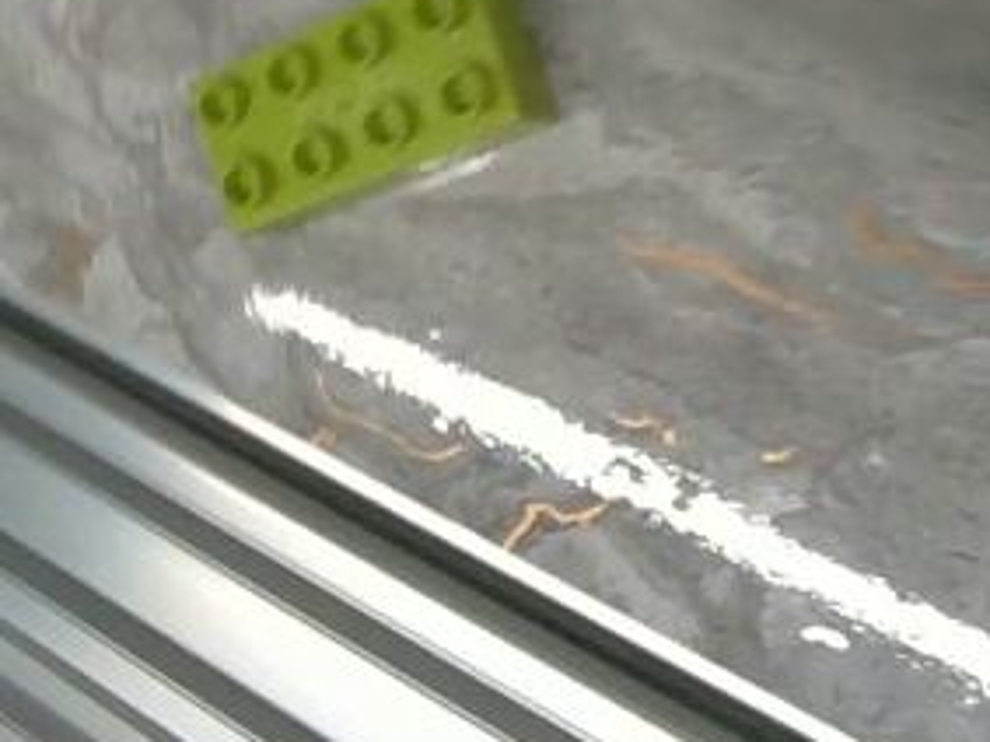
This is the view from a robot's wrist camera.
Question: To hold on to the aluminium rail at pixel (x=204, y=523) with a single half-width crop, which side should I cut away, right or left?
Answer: right

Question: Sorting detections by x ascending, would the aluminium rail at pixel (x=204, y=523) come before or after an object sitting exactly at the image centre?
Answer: before

